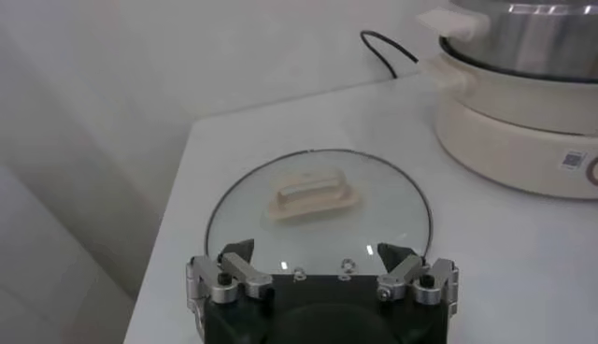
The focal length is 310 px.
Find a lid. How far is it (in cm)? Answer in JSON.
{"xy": [327, 202], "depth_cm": 36.6}
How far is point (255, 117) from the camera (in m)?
0.633
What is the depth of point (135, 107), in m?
0.630
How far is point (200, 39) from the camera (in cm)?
57.6
